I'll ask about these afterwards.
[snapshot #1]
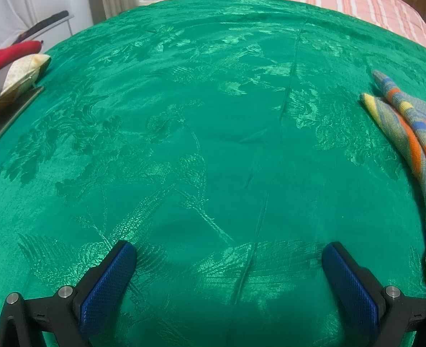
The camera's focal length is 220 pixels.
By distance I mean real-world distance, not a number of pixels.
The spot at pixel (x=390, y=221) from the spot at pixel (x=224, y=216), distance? 0.094m.
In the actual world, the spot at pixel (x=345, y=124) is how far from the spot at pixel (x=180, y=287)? 0.156m.
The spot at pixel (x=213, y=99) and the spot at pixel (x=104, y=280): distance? 0.145m.
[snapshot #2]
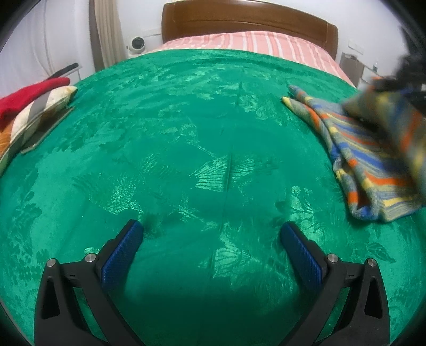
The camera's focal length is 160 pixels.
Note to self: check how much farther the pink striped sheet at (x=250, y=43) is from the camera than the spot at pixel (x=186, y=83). 0.697m.
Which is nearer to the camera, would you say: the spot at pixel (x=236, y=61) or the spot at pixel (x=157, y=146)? The spot at pixel (x=157, y=146).
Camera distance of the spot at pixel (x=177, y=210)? 0.098m.
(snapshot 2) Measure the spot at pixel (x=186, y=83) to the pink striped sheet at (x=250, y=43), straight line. 1.188m.
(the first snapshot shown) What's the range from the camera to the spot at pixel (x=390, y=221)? 0.092m.
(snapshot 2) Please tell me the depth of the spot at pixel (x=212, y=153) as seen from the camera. 0.134m.
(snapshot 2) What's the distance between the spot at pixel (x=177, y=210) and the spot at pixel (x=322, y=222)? 0.099m.
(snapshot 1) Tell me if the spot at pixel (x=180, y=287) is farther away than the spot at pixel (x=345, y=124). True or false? False.
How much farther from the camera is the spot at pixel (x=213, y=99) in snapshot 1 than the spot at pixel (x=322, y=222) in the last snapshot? 0.077m.
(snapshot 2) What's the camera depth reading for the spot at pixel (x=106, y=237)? 0.082m.
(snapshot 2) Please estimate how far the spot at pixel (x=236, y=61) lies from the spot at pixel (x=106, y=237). 0.564m.
